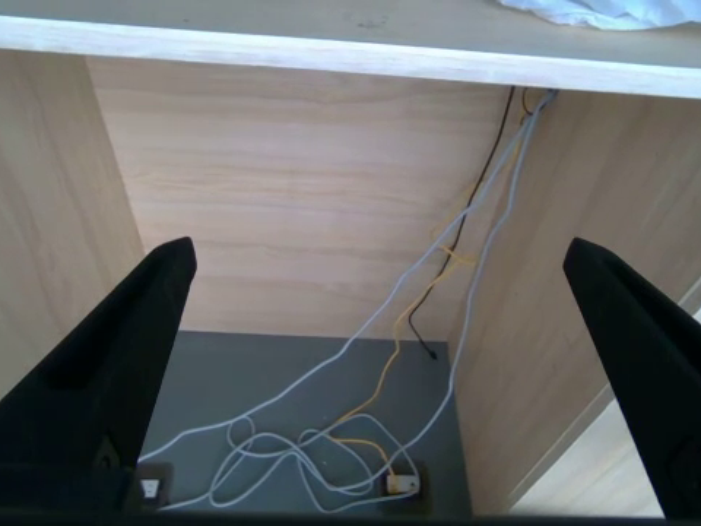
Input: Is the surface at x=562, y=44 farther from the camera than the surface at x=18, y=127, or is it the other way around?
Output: surface at x=18, y=127
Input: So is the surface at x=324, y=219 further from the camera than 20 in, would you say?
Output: yep
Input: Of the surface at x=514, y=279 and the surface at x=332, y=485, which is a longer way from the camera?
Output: surface at x=332, y=485
